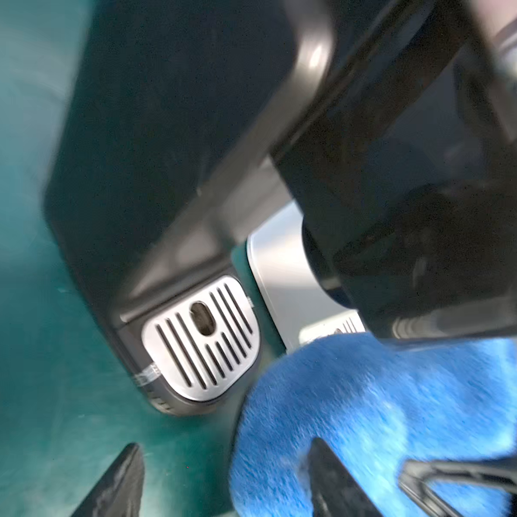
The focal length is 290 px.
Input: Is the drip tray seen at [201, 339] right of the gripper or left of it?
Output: Left.
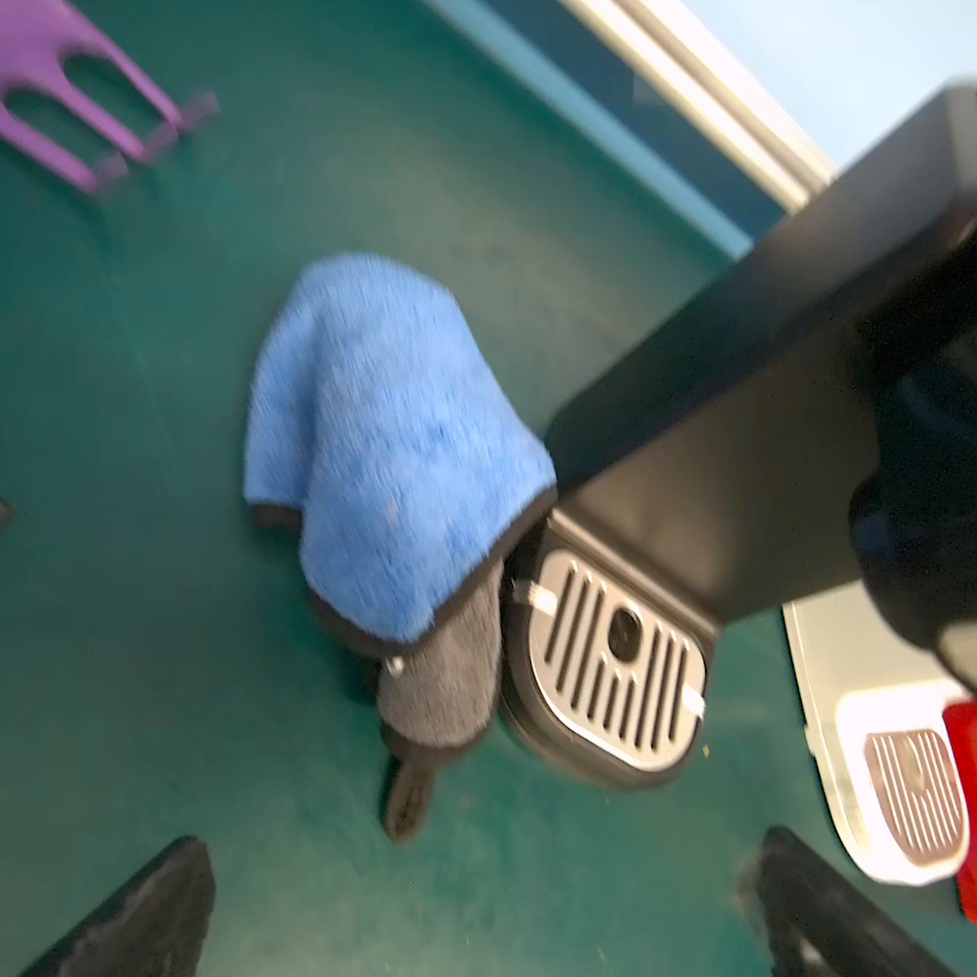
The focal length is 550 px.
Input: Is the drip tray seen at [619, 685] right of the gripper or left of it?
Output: Right.
